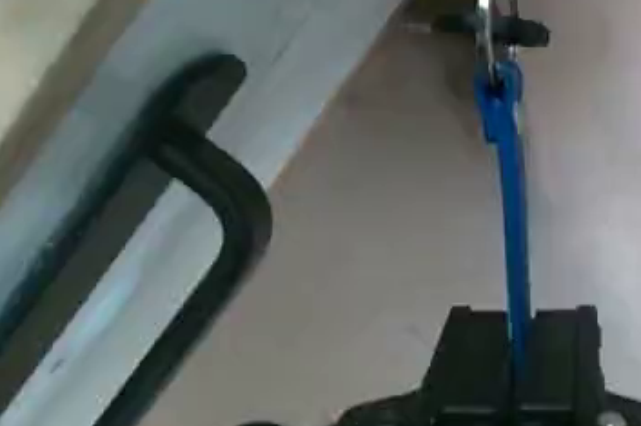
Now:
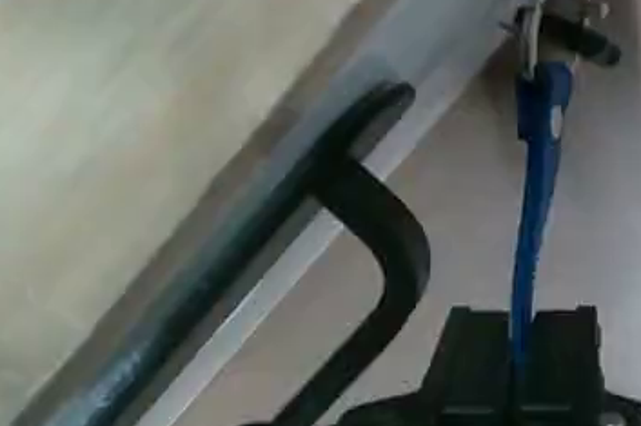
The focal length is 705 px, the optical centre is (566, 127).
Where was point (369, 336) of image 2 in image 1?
[212, 287]
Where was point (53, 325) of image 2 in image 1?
out of view
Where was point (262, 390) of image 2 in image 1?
[167, 405]
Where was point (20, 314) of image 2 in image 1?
out of view
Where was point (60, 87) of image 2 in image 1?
out of view
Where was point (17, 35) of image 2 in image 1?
out of view
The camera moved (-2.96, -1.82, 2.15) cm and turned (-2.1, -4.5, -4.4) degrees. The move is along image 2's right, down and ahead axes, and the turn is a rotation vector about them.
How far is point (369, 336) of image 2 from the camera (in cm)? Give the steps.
In image 1: (212, 287)
Lens distortion: small
With the camera's turn undone = (212, 287) rotated by (2.1, 4.5, 4.4) degrees = (271, 231)
Parallax in y = 231 - 336 = -105 px
Pixels from centre = 231 - 127 = 104 px
Depth = (focal length * move down - pixels from centre * move ahead) / parallax = (705 * (-1.82) - 104 * 2.15) / (-105) = (-1283.1 - 223.6) / (-105) = -1506.7 / (-105) = 14.3 cm
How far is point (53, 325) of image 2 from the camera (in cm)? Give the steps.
In image 1: out of view, so can't triangulate
Depth ≈ 9.6 cm
